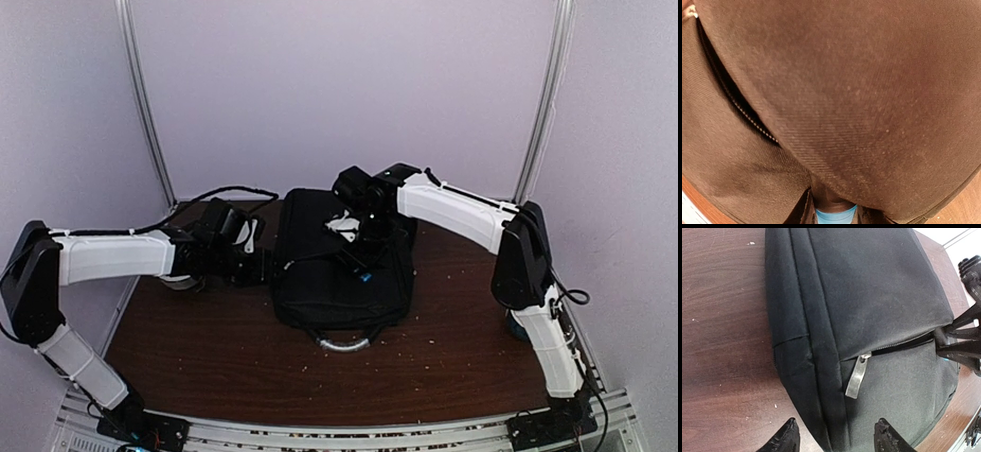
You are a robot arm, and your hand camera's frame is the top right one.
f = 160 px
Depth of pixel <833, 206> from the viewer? 7.1 cm.
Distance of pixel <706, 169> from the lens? Looks like 7.5 cm.
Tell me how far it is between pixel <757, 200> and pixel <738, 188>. About 1.6 cm, straight-line.
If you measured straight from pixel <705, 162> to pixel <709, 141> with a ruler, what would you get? Straight line: 2.1 cm.
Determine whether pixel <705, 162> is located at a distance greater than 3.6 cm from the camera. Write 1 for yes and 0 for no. 1
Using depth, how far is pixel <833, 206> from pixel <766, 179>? About 4.1 cm, straight-line.
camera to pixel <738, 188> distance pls It's about 8.4 cm away.
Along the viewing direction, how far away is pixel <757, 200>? Pixel <757, 200> sits about 8.8 cm away.
